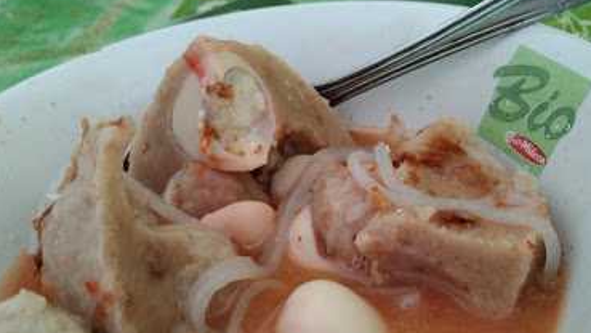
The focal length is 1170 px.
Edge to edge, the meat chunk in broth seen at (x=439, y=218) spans 38 mm.
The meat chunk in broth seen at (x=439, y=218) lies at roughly 275 mm from the camera.
